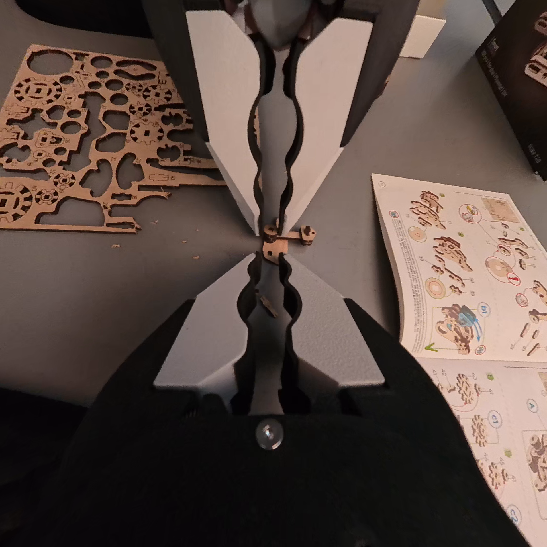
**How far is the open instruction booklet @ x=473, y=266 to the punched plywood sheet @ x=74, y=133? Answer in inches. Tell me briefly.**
About 12.2 inches.

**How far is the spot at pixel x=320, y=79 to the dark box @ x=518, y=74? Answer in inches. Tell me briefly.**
About 12.7 inches.

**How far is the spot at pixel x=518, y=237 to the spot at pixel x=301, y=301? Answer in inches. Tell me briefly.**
About 8.7 inches.

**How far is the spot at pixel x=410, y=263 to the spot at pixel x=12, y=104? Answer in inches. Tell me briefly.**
About 12.0 inches.

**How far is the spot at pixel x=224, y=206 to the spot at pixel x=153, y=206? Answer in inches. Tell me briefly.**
About 1.9 inches.

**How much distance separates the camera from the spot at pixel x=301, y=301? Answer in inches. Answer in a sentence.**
I'd say 3.7 inches.

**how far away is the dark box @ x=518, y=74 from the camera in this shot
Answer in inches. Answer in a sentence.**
I'd say 9.7 inches.

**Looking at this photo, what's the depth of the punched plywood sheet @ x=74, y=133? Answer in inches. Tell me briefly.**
6.6 inches from the camera.

